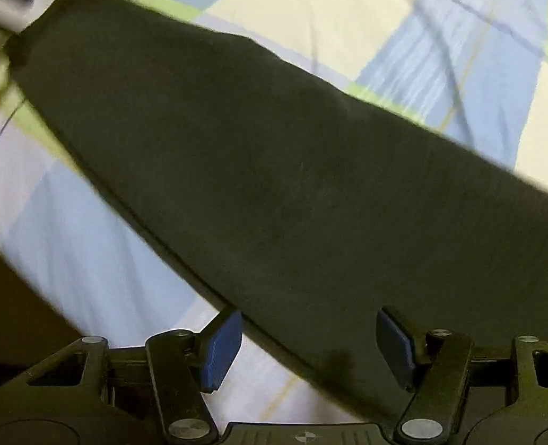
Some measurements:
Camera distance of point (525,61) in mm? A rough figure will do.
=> Maybe 294 mm.
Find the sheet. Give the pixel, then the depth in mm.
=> (439,12), 305 mm
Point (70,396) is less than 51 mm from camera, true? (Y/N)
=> N
